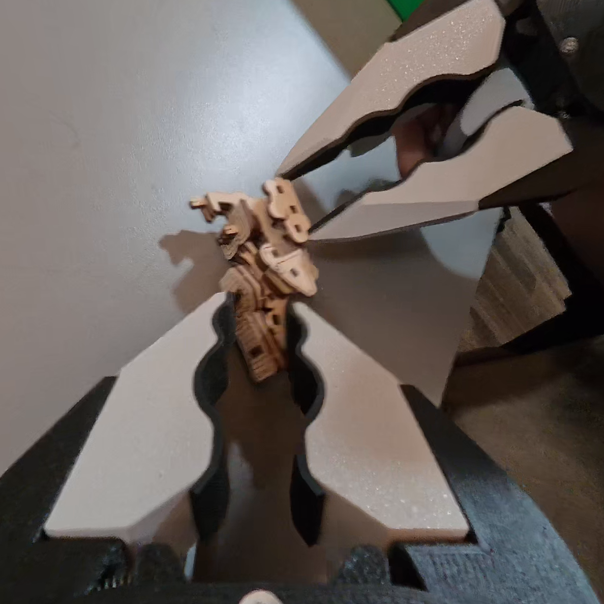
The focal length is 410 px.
closest to cam between the spot at pixel 558,182 and the spot at pixel 47,304?
[A] the spot at pixel 47,304
[B] the spot at pixel 558,182
A
In this picture, how far from the camera is the spot at pixel 260,207?
[A] 31.1 cm
[B] 60.7 cm
[C] 15.9 cm
[D] 8.1 cm
C
What's the camera depth reading for the spot at pixel 539,443?
[A] 12.5 cm
[B] 76.6 cm
[C] 41.8 cm
[D] 22.8 cm
D
I'm trying to figure out how much farther back the spot at pixel 27,70 is than the spot at pixel 121,539. Any idea?
[A] 8.9 cm
[B] 23.3 cm
[C] 5.5 cm
[D] 14.4 cm
A
Now find how far the spot at pixel 260,207 is from the spot at pixel 47,304.
[A] 3.6 cm
[B] 8.2 cm
[C] 5.4 cm
B
Check whether the distance from the camera to the spot at pixel 553,26 exceeds 7 cm.
[A] Yes
[B] No
A
